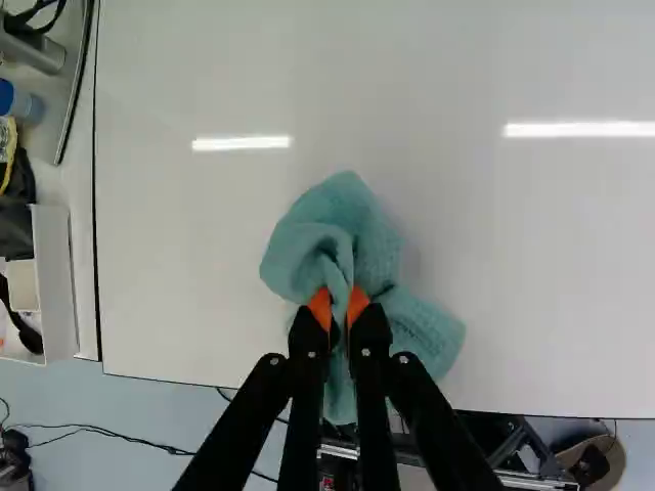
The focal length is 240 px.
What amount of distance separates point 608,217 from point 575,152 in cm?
6.6

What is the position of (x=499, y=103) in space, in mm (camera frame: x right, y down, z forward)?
(154, -142, 227)

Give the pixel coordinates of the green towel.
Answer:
[352, 221]

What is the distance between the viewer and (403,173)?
244 millimetres

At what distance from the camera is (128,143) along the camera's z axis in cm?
29.1

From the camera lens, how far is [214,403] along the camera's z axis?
1201 mm

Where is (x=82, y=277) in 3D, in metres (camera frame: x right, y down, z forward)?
(-0.332, 0.031, 0.313)

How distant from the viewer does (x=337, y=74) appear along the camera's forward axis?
0.828 feet

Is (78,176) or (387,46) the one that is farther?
(78,176)

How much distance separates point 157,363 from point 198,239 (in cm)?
17.0

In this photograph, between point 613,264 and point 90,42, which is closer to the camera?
point 613,264

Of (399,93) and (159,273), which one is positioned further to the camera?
(159,273)

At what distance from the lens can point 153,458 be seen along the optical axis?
4.254ft

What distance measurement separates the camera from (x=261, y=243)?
0.876 ft

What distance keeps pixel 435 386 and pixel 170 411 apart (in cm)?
164.8

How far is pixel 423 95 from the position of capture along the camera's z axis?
0.238 meters

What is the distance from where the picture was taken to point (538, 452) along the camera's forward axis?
1.650 ft

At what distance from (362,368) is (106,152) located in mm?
395
